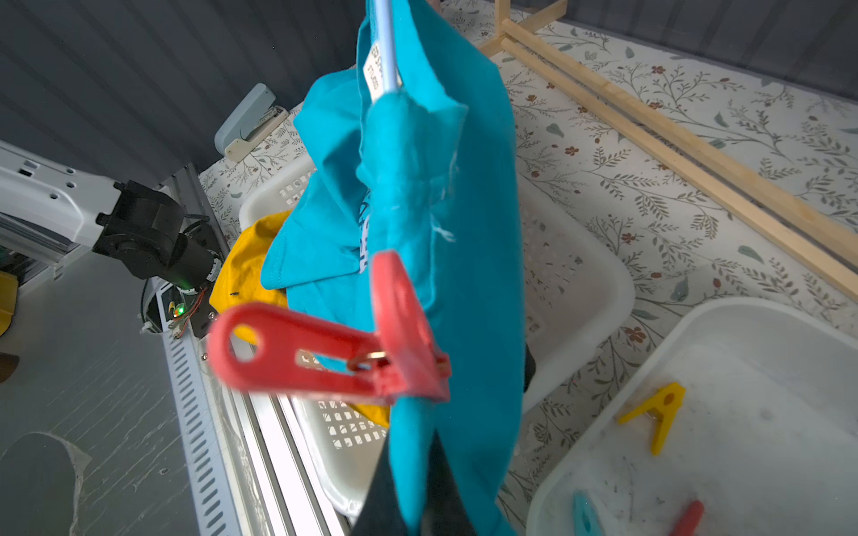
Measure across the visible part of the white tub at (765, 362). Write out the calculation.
Actual size ≈ 13.6 cm
Edges: (691, 310), (691, 502)
Size in the image = 502 - 310 = 192 px
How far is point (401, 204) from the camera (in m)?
0.084
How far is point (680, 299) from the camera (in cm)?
30.0
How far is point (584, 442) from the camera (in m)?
0.208
